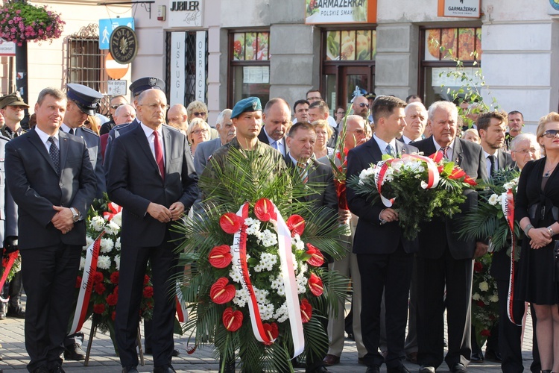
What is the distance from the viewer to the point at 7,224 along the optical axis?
13.1 meters

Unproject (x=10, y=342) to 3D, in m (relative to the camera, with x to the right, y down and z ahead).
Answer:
(-2.46, 1.43, 13.49)

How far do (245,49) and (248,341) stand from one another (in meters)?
22.4

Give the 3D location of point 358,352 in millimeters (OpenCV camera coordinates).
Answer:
(697, 1471, 13077)

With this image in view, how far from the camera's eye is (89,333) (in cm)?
1342

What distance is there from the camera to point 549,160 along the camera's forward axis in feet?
37.6

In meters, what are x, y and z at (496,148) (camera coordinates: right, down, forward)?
(2.07, -0.36, 14.06)

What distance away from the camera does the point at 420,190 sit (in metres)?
11.4

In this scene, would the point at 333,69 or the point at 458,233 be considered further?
the point at 333,69

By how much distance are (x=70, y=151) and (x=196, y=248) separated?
152 centimetres

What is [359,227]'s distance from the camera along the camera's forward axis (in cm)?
1211

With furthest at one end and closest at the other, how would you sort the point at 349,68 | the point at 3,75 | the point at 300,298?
the point at 3,75
the point at 349,68
the point at 300,298

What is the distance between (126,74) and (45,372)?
24893mm

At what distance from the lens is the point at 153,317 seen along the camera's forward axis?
11544 mm

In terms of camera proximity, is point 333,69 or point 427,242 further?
point 333,69

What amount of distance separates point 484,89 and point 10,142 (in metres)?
16.5

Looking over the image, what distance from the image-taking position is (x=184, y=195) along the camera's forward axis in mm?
11693

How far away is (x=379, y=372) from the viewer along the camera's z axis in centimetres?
1193

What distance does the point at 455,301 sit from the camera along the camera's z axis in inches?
492

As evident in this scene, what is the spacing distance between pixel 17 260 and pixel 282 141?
299cm

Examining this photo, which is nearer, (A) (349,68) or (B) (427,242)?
(B) (427,242)

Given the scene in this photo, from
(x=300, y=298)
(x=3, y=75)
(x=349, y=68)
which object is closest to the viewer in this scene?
(x=300, y=298)

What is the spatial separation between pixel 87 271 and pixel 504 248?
3425mm
